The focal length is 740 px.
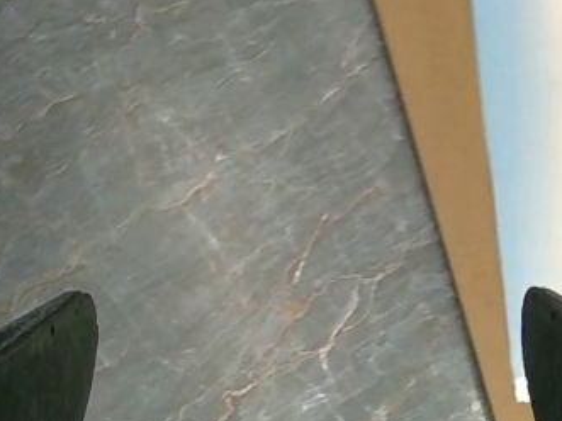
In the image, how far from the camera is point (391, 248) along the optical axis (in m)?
0.341

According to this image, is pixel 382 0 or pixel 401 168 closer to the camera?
pixel 382 0

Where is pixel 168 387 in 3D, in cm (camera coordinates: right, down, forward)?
(-4.6, 7.4, 30.7)

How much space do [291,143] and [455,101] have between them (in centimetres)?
8.4

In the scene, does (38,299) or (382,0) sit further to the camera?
(382,0)

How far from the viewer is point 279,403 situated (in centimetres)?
33.1

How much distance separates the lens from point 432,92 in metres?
0.329

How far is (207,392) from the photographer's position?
315mm

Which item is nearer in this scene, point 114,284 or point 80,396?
point 80,396

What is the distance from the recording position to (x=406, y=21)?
317 millimetres

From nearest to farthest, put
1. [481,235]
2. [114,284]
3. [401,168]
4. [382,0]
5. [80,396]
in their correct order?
[80,396] < [114,284] < [382,0] < [401,168] < [481,235]

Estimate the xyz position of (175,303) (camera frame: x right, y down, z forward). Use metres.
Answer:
(-0.042, 0.038, 0.300)

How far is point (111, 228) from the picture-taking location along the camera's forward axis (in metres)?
0.284

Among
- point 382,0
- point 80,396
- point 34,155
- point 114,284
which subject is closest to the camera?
point 80,396

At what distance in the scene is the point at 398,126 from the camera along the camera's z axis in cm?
33.0

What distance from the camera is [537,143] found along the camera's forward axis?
14.25 inches

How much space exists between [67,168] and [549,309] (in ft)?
0.637

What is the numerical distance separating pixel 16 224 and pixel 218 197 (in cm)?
7.7

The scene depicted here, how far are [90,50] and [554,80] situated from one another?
0.223m

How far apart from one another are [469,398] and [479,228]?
0.303 feet

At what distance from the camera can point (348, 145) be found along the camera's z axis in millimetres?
321

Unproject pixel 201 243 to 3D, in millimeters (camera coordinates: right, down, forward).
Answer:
(-32, 14, 301)

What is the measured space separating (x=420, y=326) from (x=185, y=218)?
13.3 centimetres
